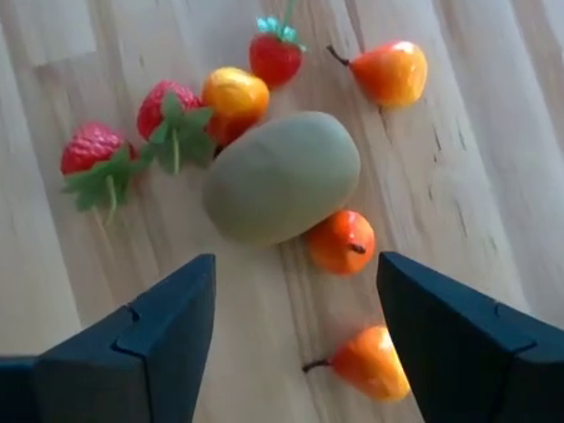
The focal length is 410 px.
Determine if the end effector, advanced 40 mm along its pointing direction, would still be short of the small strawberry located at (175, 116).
Yes

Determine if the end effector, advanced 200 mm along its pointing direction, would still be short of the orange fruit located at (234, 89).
No

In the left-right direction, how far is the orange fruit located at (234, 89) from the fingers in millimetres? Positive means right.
-24

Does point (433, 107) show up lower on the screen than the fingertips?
No

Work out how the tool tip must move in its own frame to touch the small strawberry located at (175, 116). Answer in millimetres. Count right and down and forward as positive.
[-49, -27, 79]

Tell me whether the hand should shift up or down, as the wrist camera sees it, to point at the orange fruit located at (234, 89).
up

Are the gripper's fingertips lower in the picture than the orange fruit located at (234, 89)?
Yes

